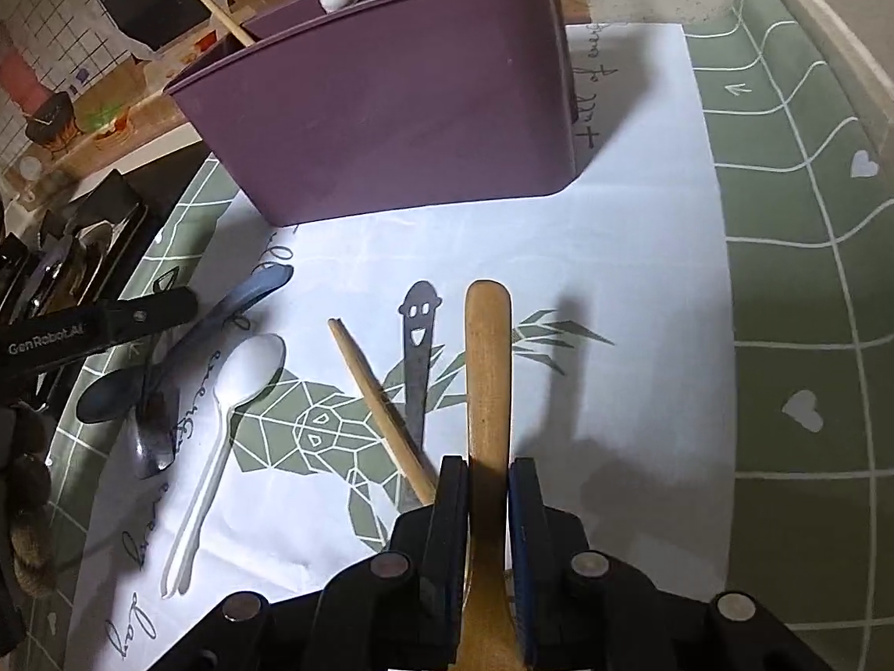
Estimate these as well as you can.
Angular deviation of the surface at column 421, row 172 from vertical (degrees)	1
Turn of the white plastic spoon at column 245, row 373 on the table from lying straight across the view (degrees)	73
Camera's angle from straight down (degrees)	37
